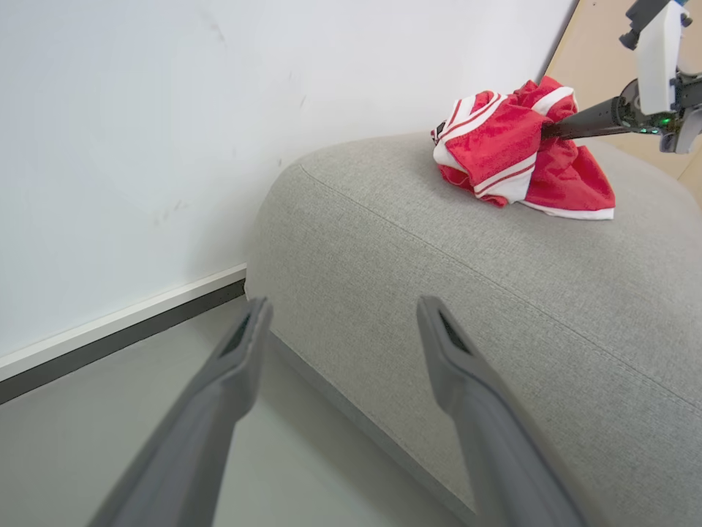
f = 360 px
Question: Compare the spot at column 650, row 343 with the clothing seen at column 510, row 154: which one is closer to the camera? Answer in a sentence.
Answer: Looking at the spot at column 650, row 343 and the clothing seen at column 510, row 154, the camera sits closer to the spot at column 650, row 343.

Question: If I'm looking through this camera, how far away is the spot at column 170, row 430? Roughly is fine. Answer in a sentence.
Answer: The camera sees the spot at column 170, row 430 at a depth of 61 millimeters.

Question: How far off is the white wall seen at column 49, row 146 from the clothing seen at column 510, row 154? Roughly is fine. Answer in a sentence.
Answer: The distance of the clothing seen at column 510, row 154 from the white wall seen at column 49, row 146 is about 463 millimeters.

